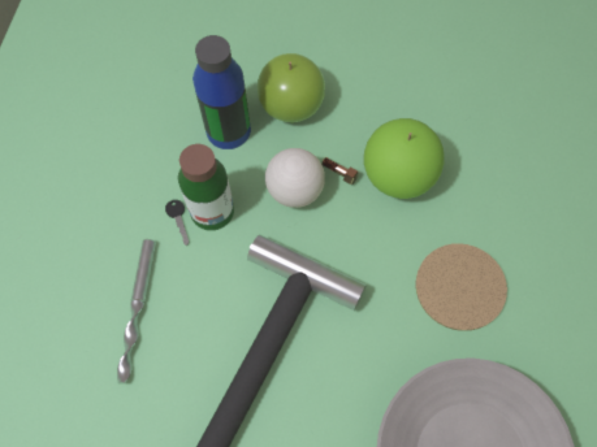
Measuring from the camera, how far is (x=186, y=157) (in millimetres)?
587

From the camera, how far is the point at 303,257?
0.633m

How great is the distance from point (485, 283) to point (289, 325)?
18.9cm

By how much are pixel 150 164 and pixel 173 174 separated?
0.088ft

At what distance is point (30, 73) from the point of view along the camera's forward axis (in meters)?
0.746

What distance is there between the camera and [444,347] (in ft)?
2.041

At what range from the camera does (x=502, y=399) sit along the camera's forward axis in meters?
0.593

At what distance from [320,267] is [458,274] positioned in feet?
0.433

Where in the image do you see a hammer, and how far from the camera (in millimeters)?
(247,381), 587 millimeters

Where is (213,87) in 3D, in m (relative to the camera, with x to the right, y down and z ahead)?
(-0.074, -0.120, 0.616)

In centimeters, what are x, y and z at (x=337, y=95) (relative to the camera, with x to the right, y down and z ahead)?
(4.2, -13.5, 73.3)

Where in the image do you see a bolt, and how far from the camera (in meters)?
(342, 170), 0.682 meters

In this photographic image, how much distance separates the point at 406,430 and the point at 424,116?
1.060 ft

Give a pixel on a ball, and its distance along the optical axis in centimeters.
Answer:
(294, 177), 63.3 centimeters

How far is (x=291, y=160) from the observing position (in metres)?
0.637

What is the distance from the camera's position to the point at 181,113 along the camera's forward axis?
72.5 cm

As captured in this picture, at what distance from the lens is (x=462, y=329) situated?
62.5cm
